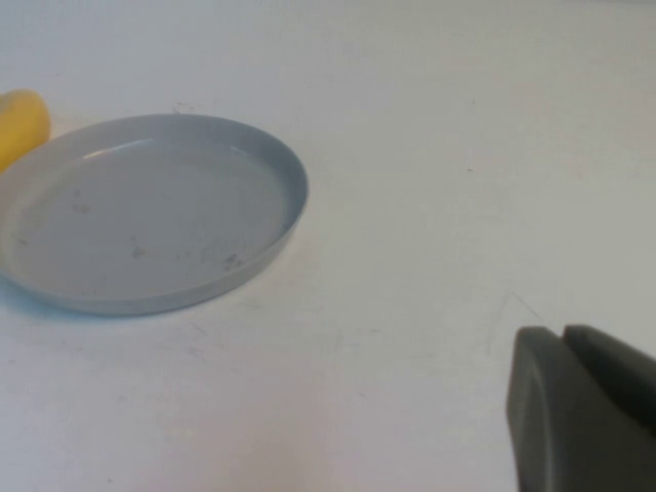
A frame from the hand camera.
Do you think the surface at (188, 461) or the grey plate at (278, 169) is closer to the camera? Answer: surface at (188, 461)
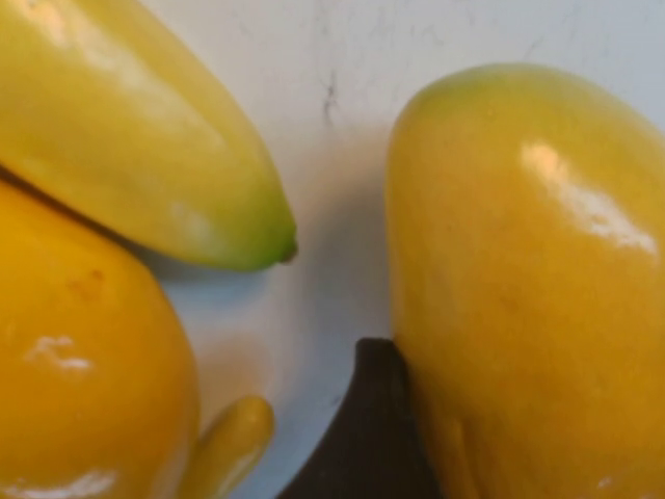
Do you think the surface at (596, 145) or the surface at (595, 34) is closer to the camera? Answer: surface at (596, 145)
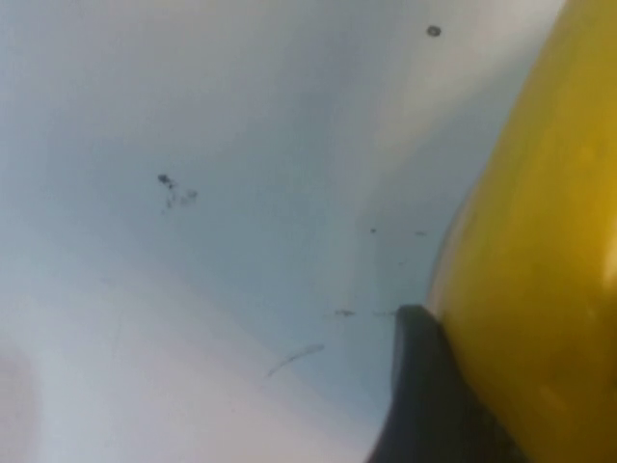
Do you think the surface at (327, 392) or the surface at (446, 57) is closer to the camera? Answer: surface at (446, 57)
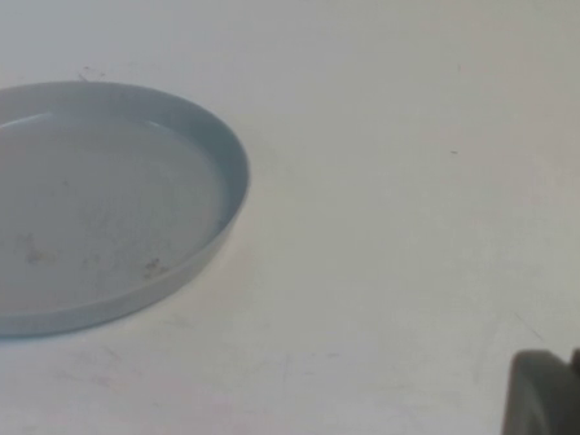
Do you think the surface at (543, 51) or the surface at (137, 228) is closer to the camera? Answer: surface at (137, 228)
